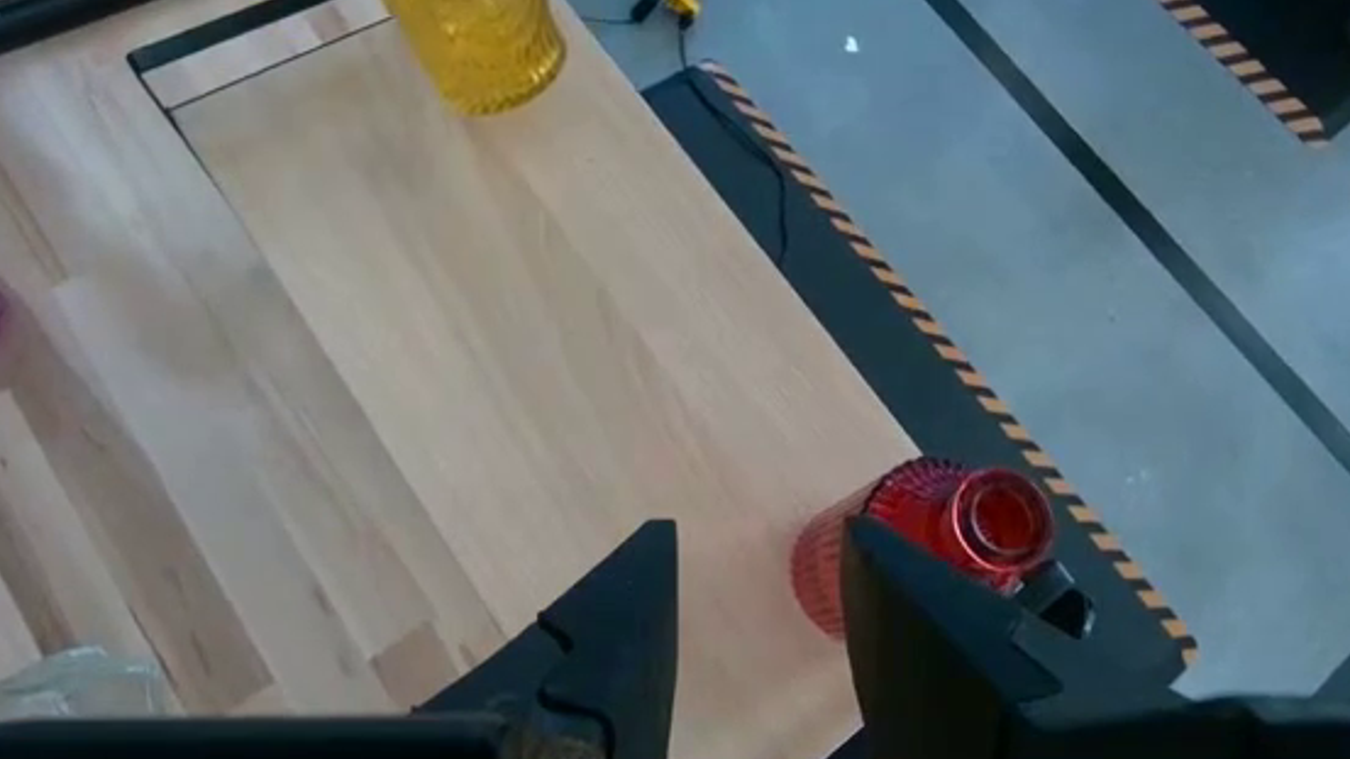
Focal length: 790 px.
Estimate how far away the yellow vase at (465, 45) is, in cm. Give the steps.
Real span ≈ 6.5 cm
Edges: (413, 45), (562, 45)
Span in pixels = 562 - 413 = 149 px
Distance from the camera = focal length · real span / span in pixels = 790 · 6.5 / 149 = 34.5 cm
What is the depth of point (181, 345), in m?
0.474
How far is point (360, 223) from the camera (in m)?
0.358
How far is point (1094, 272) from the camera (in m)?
1.645
